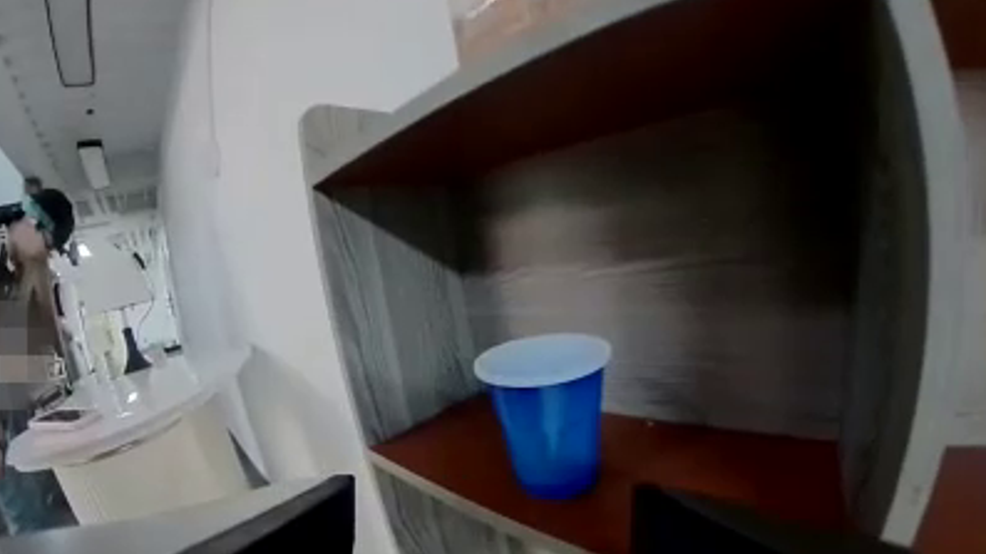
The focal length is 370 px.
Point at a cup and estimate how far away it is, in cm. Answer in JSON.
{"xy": [550, 413], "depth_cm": 17.5}
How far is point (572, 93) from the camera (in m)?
0.155
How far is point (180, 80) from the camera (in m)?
1.436
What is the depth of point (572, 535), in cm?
16.7
